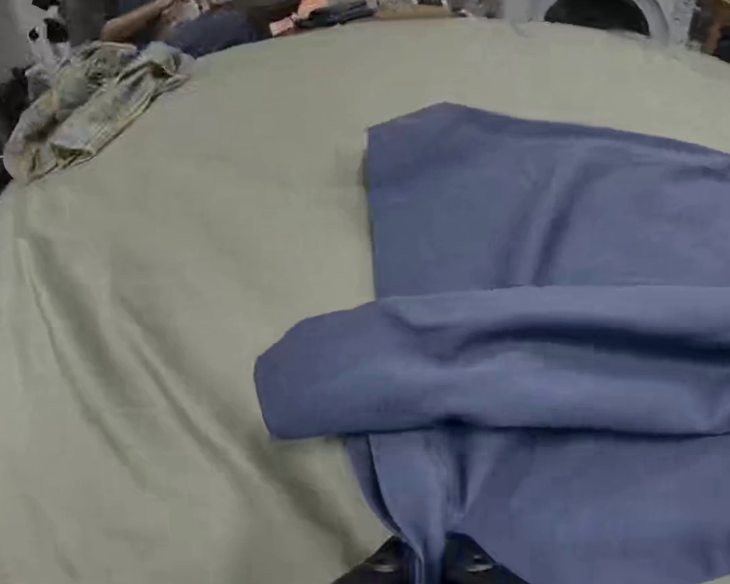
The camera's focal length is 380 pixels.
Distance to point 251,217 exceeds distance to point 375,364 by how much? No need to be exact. 91 mm.
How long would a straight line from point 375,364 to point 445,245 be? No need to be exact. 75 mm.
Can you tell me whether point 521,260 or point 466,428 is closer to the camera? Point 466,428.
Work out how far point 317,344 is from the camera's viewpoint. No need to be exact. 148 mm.
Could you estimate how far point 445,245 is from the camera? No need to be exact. 182 mm.
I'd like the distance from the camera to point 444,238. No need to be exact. 185 mm.
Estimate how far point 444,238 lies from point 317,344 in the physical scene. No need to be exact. 82 mm.
